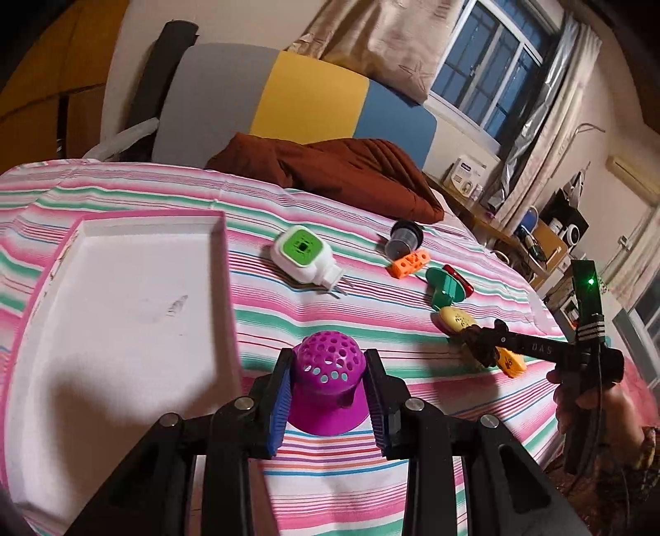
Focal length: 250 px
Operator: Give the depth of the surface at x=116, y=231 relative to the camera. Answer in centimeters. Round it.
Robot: That's 21 cm.
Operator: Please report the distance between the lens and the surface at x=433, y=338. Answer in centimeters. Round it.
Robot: About 29 cm.
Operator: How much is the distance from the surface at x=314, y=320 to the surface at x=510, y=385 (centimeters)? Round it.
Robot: approx 30 cm
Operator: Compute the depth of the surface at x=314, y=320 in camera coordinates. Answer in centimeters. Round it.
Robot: Depth: 24 cm.
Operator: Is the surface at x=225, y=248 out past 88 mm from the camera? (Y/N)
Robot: Y.
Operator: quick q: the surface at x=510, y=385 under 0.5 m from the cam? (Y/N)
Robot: Y.
